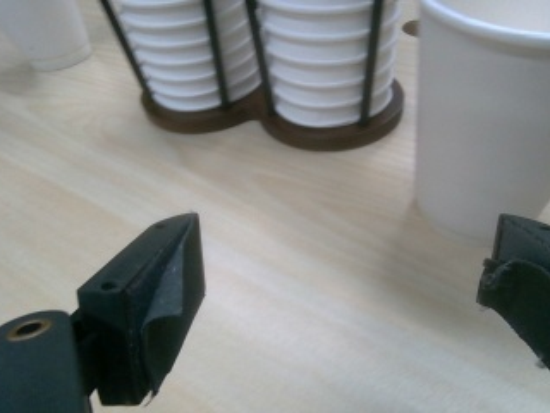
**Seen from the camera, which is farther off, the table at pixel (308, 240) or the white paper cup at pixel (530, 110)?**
I'd go with the table.

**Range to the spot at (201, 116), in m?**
I'd estimate 0.272 m.

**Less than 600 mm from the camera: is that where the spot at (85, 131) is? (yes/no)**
yes

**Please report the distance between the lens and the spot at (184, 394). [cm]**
Roughly 15.3 cm from the viewpoint.

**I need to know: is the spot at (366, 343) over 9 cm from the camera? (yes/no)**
yes

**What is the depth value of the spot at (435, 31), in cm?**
The depth is 12.3 cm.

